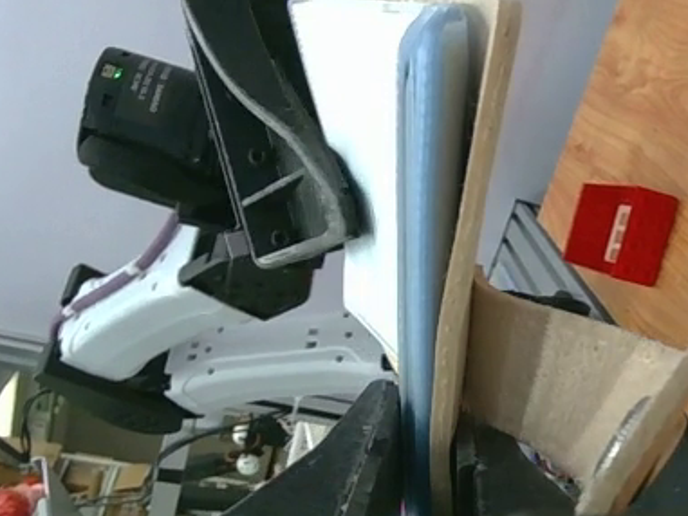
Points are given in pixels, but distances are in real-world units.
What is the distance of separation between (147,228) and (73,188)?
0.08 meters

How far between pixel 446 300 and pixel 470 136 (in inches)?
0.89

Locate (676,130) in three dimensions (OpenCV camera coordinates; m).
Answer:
(0.237, -0.092, 0.530)

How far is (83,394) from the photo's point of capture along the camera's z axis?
23.84 inches

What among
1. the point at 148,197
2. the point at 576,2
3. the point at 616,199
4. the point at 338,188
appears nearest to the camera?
the point at 338,188

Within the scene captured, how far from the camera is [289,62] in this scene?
283mm

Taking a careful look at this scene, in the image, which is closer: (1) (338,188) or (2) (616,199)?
(1) (338,188)

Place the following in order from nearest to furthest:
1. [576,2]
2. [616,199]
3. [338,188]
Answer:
[338,188] < [616,199] < [576,2]

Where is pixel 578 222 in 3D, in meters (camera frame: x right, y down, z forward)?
(0.182, -0.027, 0.581)

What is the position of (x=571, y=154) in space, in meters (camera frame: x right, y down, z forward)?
(0.218, -0.099, 0.721)

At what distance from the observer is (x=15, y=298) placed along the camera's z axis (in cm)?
86.8

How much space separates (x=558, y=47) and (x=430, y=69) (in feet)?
2.34

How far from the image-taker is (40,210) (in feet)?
2.72

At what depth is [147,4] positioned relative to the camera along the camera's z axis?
750 mm

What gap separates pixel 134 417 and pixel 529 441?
569 mm

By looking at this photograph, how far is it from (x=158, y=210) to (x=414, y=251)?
742 mm

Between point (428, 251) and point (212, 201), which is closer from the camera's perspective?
point (428, 251)

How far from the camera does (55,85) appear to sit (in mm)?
779

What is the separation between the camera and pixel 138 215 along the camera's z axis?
0.83 metres

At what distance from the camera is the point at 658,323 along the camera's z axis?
49.1cm

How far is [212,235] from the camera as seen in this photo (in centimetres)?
45.2

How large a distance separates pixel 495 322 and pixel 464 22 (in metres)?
0.04

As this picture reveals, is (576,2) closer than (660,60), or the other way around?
(660,60)
